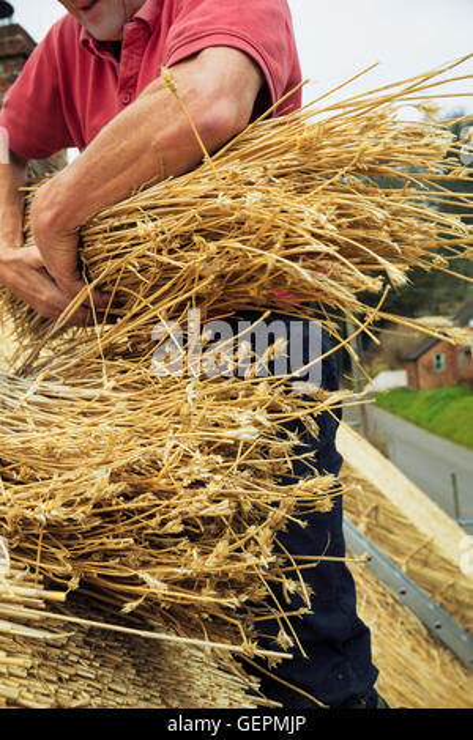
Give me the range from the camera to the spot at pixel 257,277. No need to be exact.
1.5 metres
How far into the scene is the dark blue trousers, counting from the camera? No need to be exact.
1.9 metres
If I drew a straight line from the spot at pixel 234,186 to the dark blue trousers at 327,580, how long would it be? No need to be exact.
0.8 metres
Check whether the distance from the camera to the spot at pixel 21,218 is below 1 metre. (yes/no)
no
